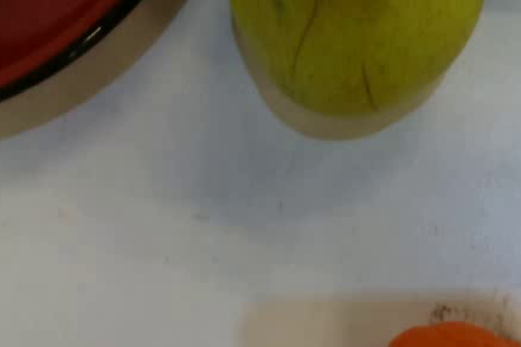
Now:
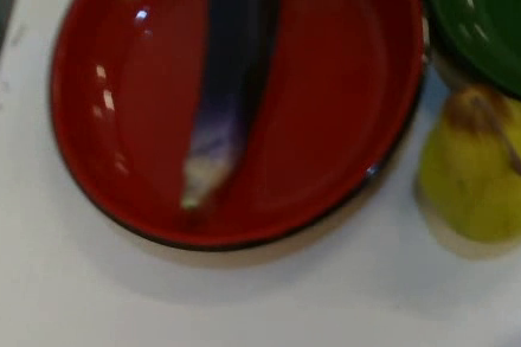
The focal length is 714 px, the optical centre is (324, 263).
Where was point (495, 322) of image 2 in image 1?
[355, 243]
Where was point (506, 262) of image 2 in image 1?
[376, 144]
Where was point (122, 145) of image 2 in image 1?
out of view
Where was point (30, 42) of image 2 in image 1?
out of view
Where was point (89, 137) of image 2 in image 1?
out of view
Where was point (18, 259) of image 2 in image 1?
out of view
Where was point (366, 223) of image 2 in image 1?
[155, 72]
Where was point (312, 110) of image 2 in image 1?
out of view
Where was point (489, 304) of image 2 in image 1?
[347, 214]
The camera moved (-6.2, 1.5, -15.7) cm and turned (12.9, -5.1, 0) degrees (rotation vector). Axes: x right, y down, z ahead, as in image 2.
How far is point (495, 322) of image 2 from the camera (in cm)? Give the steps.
Match in image 1: (355, 243)
Lens distortion: small
With the camera's turn undone = (355, 243) rotated by (-12.9, 5.1, 0) degrees = (421, 406)
Disparity in y = 406 - 322 = 84 px
Pixels from centre = 406 - 263 = 143 px
Depth = (focal length * move down - pixels from centre * move ahead) / disparity = (714 * 1.5 - 143 * (-15.7)) / 84 = (1071 - (-2245.1)) / 84 = 3316.1 / 84 = 39.5 cm
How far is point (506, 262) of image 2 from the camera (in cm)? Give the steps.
Match in image 1: (376, 144)
Lens distortion: small
With the camera's turn undone = (376, 144) rotated by (-12.9, 5.1, 0) degrees = (440, 306)
Disparity in x = 440 - 506 = -66 px
Pixels from centre = 440 - 324 = 116 px
Depth = (focal length * move right - pixels from centre * move ahead) / disparity = (714 * (-6.2) - 116 * (-15.7)) / (-66) = (-4426.8 - (-1821.2)) / (-66) = -2605.6 / (-66) = 39.5 cm
